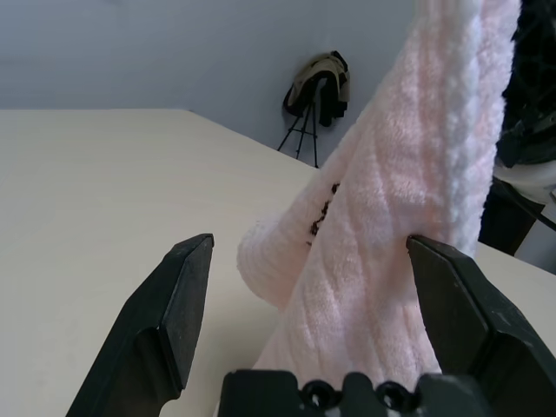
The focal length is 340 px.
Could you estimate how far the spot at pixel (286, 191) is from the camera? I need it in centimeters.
72.5 centimeters.
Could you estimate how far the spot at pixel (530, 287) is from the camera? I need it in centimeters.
57.6 centimeters.
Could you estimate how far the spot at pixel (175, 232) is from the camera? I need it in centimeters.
49.6 centimeters.
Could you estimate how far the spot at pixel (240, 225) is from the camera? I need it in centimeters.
55.6 centimeters.
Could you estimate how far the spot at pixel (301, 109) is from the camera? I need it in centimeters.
217.1 centimeters.
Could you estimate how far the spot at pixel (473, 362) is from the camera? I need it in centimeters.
7.6 centimeters.
